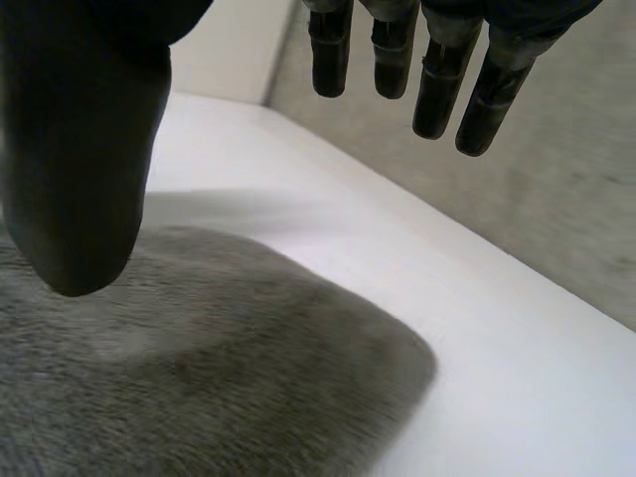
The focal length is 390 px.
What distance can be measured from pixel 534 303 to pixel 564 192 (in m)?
0.18

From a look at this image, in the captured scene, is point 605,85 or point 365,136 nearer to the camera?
point 605,85

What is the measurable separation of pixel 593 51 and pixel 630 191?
0.637 feet

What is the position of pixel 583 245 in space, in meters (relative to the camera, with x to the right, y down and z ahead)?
(0.381, 0.015, 0.549)

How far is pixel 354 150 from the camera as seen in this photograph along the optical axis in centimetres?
76.4

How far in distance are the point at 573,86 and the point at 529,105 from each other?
0.06m

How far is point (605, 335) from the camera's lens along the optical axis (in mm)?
477

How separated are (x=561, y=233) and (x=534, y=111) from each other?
182 mm

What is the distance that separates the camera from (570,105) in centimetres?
54.2

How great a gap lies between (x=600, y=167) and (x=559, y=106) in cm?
10.2

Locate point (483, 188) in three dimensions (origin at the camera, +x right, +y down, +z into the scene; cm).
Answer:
(27.0, -7.5, 62.5)

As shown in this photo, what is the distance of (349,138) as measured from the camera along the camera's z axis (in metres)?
0.77

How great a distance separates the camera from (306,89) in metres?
0.82

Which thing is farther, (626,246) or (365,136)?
(365,136)

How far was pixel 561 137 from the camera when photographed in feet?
1.81

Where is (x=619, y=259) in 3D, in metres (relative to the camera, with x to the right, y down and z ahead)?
(0.414, 0.033, 0.526)

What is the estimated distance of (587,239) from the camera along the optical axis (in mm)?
546

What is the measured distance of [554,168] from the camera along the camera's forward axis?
1.845ft

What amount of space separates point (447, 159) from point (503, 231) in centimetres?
14.7

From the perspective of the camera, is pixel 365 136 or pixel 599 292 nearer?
pixel 599 292

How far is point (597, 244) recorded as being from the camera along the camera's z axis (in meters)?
0.54
